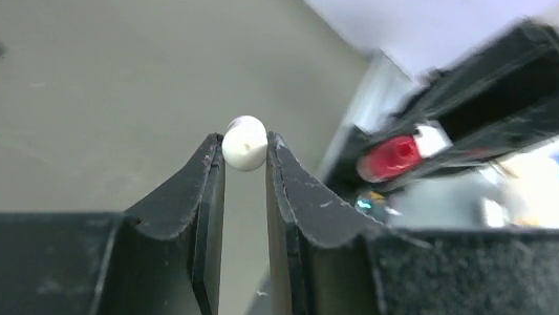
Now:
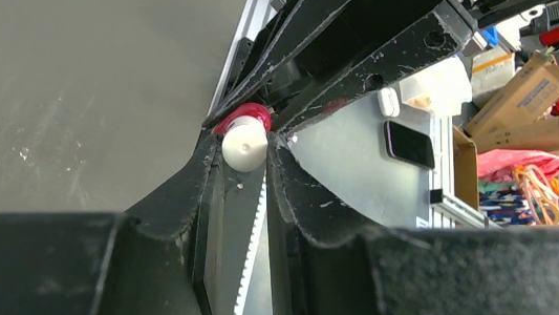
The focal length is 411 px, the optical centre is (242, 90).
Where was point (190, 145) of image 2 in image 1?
hidden
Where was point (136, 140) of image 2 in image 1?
[247, 194]
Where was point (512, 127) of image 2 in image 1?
out of view
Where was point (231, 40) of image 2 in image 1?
[339, 124]
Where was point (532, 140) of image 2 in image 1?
out of view
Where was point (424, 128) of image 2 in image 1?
hidden
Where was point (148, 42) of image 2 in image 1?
[269, 112]
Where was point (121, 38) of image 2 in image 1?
[248, 105]
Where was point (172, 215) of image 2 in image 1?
on the gripper
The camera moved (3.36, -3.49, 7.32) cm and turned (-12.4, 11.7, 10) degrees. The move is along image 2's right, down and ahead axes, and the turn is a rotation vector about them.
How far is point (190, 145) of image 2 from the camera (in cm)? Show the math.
Match in image 1: hidden, so can't triangulate
Depth by eye ≈ 54.4 cm
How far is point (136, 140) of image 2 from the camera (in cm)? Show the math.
Match in image 1: (247, 194)
Lens distortion: small
With the camera's turn undone = (247, 194) rotated by (12.4, -11.7, -10) degrees = (174, 109)
Disparity in x = 174 − 136 = 38 px
Pixels from centre = 174 − 242 = -68 px
Depth = (focal length × move right − pixels from centre × move ahead) / disparity = (411 × 3.36 − (-68) × 7.32) / 38 = (1380.96 − (-497.76)) / 38 = 1878.72 / 38 = 49.4 cm
